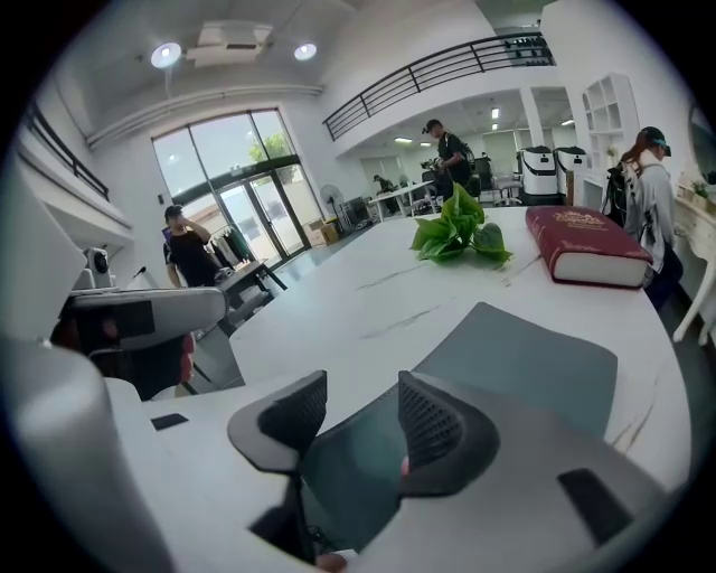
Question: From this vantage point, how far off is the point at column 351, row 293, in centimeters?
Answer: 30.9

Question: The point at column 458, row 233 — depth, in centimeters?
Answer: 24.8

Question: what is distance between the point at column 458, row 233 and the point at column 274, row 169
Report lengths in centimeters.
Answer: 493.4

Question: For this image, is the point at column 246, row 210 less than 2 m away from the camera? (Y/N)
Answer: N.

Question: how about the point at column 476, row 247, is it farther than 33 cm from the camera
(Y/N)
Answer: N.

